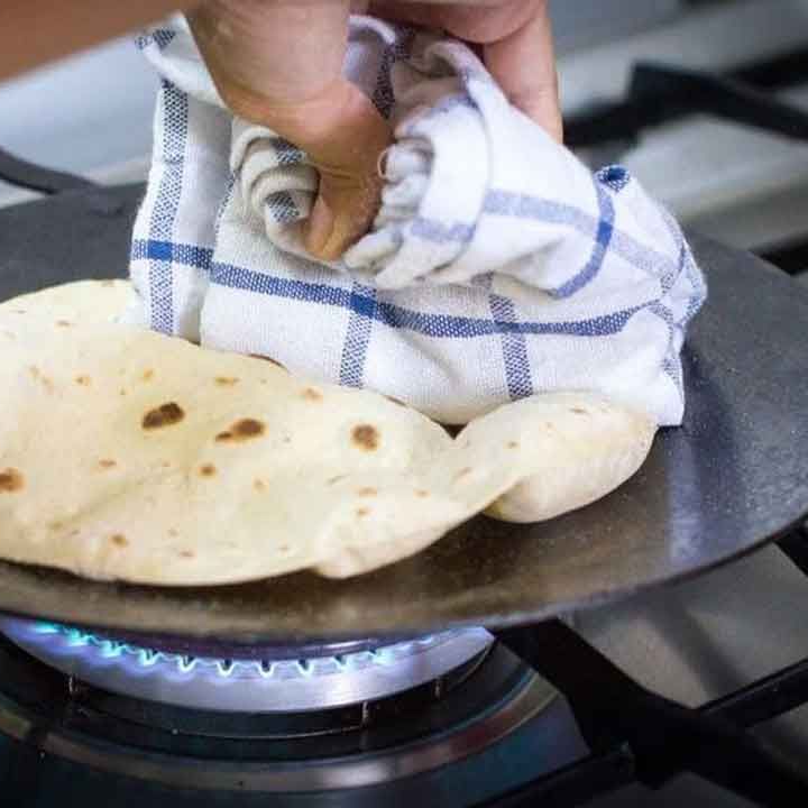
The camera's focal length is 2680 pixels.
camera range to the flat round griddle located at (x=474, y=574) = 56.3 cm
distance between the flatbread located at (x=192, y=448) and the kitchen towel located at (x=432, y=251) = 7.2 cm
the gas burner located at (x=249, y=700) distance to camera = 58.7 cm
